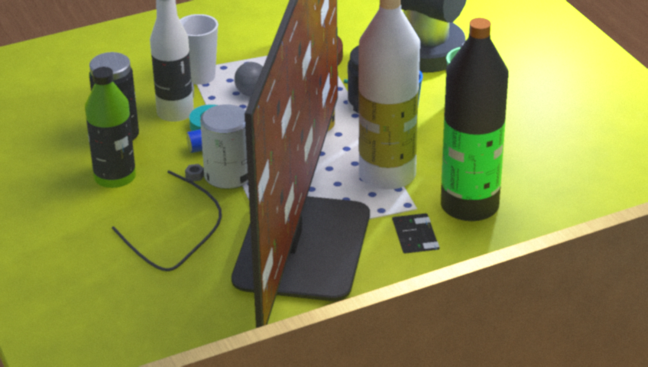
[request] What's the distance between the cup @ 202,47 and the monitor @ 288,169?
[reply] About 0.56 m.
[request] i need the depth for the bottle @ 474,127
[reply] About 2.11 m.
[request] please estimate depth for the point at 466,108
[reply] About 2.09 m.
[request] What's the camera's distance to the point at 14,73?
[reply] About 2.55 m.
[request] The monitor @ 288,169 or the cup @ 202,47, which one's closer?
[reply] The monitor.
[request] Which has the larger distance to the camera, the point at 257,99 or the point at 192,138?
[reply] The point at 192,138.
